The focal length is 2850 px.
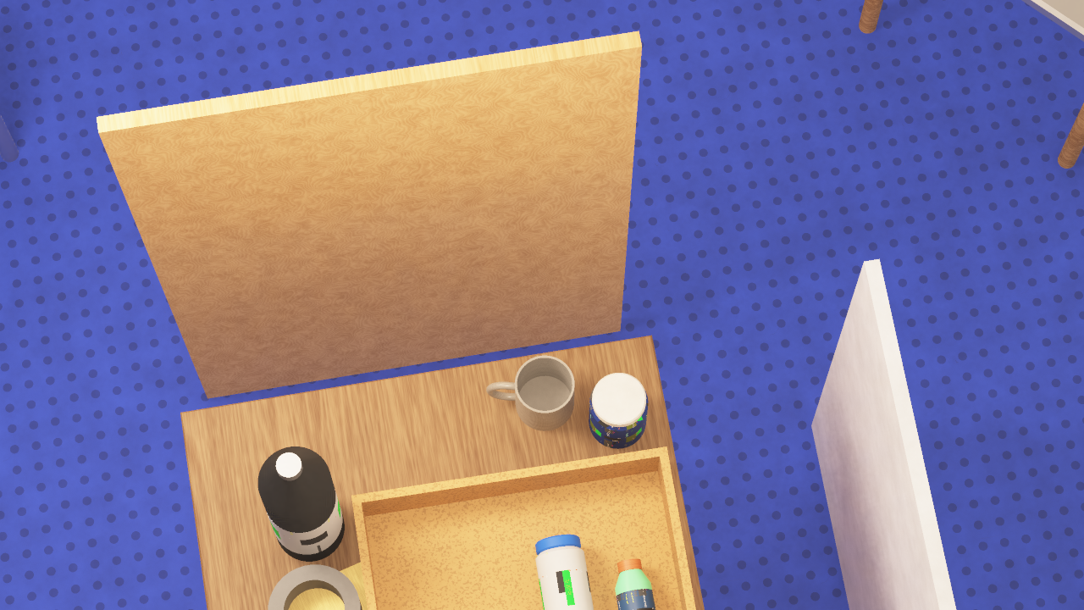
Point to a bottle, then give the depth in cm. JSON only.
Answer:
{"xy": [301, 503], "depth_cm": 337.8}

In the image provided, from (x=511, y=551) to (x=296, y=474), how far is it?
0.395 meters

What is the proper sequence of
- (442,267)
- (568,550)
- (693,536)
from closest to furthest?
(568,550), (442,267), (693,536)

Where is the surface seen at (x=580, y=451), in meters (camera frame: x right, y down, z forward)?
(0.049, 0.188, 3.657)

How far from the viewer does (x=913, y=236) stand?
441.9 centimetres

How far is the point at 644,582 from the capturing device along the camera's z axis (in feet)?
11.674

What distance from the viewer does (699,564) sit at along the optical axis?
4.259 meters

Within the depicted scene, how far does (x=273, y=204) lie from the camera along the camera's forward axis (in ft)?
11.843

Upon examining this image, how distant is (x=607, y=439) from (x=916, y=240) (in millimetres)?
979

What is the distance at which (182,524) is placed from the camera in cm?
428.1

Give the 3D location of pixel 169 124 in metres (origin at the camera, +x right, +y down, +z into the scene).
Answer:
(-0.432, -0.210, 3.307)

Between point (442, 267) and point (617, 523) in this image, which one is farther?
point (442, 267)

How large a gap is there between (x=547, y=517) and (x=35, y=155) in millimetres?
1263

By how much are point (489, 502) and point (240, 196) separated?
0.501 m

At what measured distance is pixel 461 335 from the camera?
4256 mm

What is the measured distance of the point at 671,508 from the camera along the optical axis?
3556mm

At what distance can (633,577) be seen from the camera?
355.9 cm

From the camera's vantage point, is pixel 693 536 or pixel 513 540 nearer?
pixel 513 540
